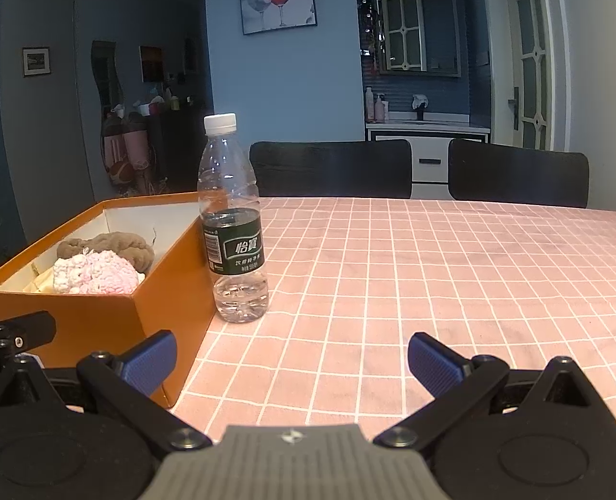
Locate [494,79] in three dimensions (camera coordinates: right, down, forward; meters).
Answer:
(1.081, -0.977, 1.704)

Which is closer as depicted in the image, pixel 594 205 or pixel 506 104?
pixel 594 205

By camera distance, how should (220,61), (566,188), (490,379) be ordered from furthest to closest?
1. (220,61)
2. (566,188)
3. (490,379)

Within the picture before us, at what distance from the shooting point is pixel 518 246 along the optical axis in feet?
1.76

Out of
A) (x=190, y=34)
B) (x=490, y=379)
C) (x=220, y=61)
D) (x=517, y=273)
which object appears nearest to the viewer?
(x=490, y=379)

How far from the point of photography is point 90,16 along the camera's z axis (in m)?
2.03

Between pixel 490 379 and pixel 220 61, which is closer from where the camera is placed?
pixel 490 379

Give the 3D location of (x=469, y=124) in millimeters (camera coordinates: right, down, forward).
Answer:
(1180, -912, 2332)

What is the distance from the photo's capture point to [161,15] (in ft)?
9.85

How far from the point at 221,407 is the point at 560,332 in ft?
1.19

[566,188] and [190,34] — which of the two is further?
[190,34]

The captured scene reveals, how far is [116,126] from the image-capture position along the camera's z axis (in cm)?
264.2

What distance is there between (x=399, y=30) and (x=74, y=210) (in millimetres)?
2703

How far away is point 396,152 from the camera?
2.741 ft

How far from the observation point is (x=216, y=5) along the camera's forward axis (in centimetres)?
177.0

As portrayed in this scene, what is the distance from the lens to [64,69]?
193.9 cm

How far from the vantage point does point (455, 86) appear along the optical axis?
2.27 metres

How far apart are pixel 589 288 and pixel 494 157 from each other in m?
0.50

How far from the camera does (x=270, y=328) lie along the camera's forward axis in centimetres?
38.2

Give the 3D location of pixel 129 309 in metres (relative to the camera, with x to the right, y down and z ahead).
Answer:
(-0.125, 0.042, 0.230)

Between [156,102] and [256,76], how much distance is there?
1444 millimetres

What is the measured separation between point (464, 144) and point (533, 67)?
1.13 metres

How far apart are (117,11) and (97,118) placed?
1061 millimetres
